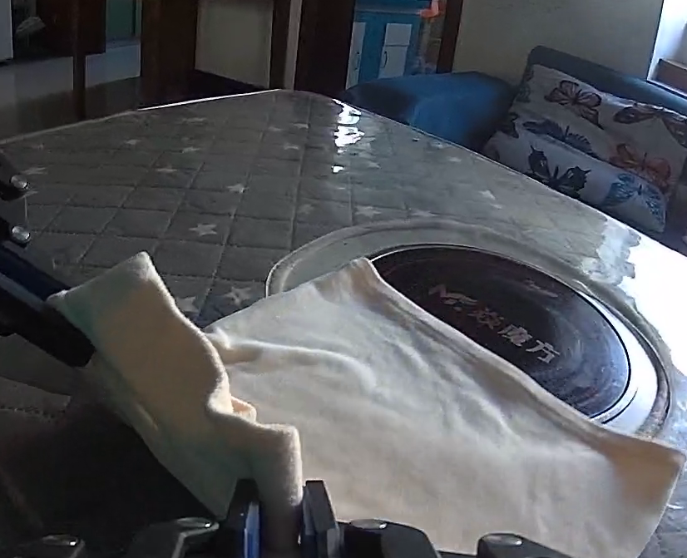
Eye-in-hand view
- Depth order question: does the point at (244,283) come after the point at (684,161) going away from the camera?
A: No
B: Yes
- A
- Looking at this photo, would you say the point at (393,2) is nearer to the camera than the point at (269,279)?
A: No
B: Yes
- A
- Compared with the point at (650,362), is the point at (428,204) closer to the camera?
A: No
B: Yes
- A
- What's the range from the camera to the point at (527,49)?
A: 142.9cm
B: 213.9cm
- B
